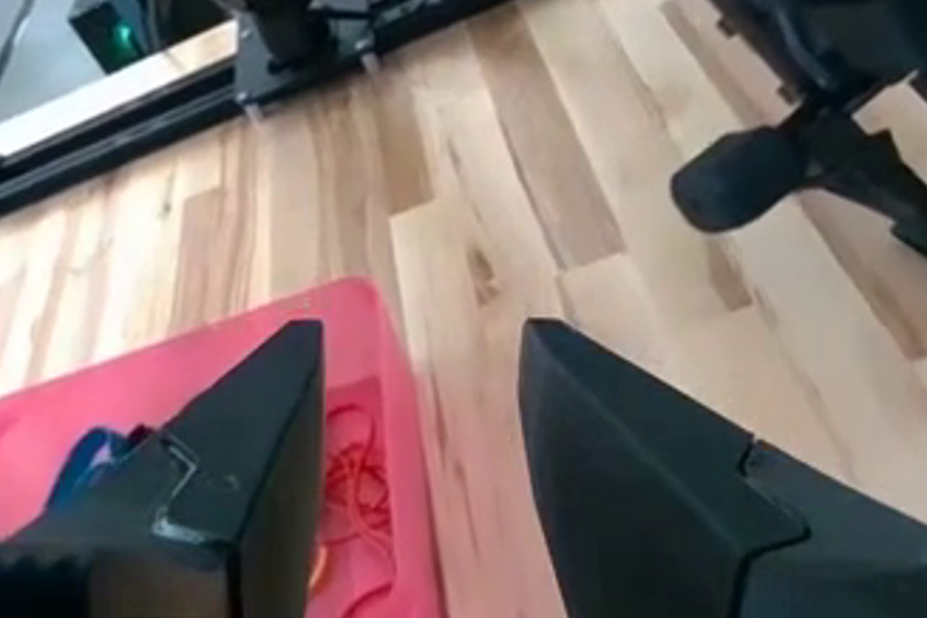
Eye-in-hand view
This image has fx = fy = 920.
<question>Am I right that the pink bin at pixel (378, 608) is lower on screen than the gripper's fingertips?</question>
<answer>yes</answer>
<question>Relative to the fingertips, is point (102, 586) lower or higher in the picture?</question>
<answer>lower</answer>
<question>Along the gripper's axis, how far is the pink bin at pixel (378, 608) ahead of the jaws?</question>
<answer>0.227 meters</answer>
